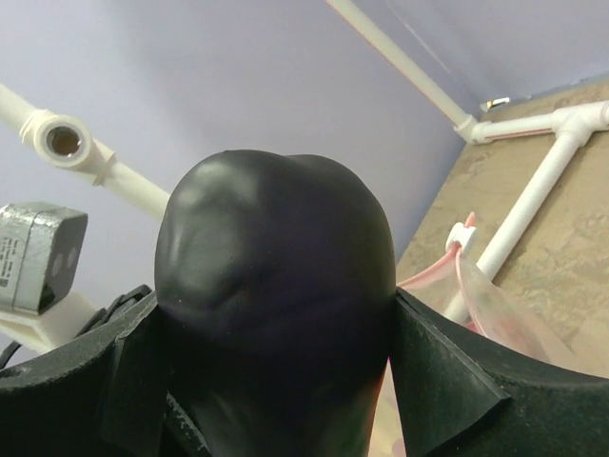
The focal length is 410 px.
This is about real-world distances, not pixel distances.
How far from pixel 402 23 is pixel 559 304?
52.2cm

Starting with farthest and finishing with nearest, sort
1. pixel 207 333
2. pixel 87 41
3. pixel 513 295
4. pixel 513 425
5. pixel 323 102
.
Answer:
1. pixel 323 102
2. pixel 87 41
3. pixel 513 295
4. pixel 207 333
5. pixel 513 425

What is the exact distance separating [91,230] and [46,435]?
1.687 feet

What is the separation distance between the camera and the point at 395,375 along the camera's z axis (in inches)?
5.22

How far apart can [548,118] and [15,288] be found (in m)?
0.603

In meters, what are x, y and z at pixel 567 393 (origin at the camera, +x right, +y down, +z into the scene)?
(0.033, 0.021, 0.053)

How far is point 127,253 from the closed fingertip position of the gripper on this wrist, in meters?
0.450

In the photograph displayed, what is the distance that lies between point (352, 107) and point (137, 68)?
1.052 ft

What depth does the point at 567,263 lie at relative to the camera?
43.6cm

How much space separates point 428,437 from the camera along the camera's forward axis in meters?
0.103

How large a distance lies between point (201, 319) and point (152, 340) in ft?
0.065

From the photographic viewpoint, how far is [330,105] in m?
0.645

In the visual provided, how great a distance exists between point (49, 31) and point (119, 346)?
0.561m

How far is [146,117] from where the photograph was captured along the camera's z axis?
0.544 metres

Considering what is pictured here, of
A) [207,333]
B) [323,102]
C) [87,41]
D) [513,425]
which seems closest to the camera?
[513,425]

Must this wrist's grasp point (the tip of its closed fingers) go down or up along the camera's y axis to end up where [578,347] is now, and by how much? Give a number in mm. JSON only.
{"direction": "down", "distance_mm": 79}

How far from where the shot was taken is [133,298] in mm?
198

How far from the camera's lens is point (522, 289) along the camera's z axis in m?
0.458

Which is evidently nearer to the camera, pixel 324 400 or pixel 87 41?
pixel 324 400

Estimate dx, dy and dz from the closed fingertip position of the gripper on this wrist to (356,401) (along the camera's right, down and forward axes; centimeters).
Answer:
(2.2, 2.1, -3.1)

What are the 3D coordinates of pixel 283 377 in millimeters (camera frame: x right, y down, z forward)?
(-6, 39, 106)

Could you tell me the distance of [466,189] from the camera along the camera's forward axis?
2.113ft

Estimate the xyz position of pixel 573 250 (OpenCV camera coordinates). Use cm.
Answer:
(28.1, 2.3, 44.0)

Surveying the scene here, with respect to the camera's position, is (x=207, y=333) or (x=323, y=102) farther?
(x=323, y=102)

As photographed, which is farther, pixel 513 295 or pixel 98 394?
pixel 513 295

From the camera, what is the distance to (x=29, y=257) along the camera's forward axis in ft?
0.521

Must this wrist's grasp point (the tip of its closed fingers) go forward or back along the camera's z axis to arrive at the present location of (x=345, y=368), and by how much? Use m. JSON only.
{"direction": "back", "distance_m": 0.037}
